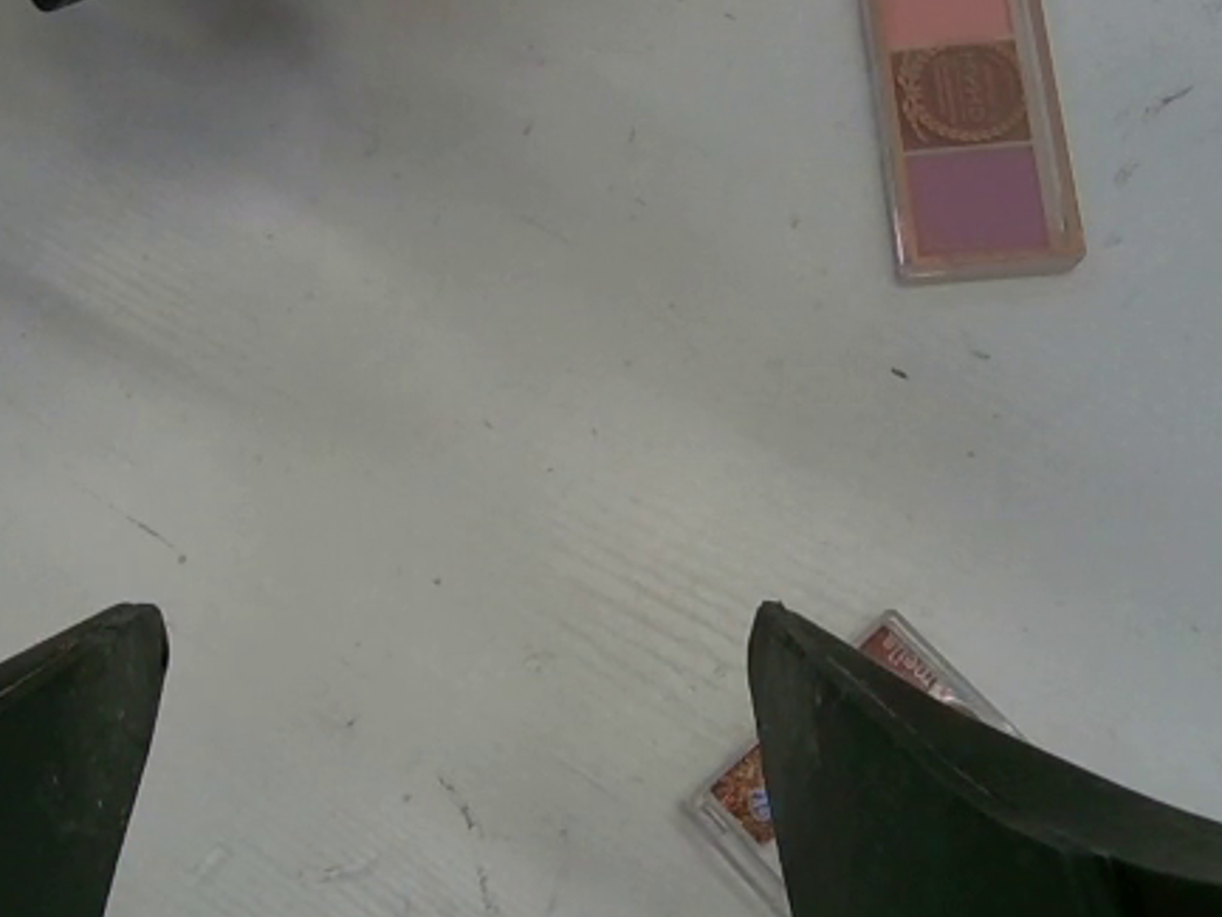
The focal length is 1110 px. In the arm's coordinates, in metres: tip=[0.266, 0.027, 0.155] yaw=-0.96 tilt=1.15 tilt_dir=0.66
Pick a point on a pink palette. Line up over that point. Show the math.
Pink palette: pixel (972, 97)
Where the gripper would land: (537, 720)
Error right in the picture ≈ 0.122 m
Error up in the picture ≈ 0.167 m
Picture right, in the arm's axes = (cos(yaw), sin(yaw)) = (cos(-0.96), sin(-0.96)) = (0.574, -0.819)
Picture up, in the arm's axes = (-sin(yaw), cos(yaw)) = (0.819, 0.574)
Move = error right × picture right + error up × picture up = 0.122 × (0.574, -0.819) + 0.167 × (0.819, 0.574) = (0.207, -0.004) m
Target = tip + move = (0.266, 0.027) + (0.207, -0.004) = (0.473, 0.023) m
Length of the move = √(0.207² + (-0.004)²) = 0.207 m
Lined up to begin with (within 0.02 m)? 0.207 ≥ 0.02, so no
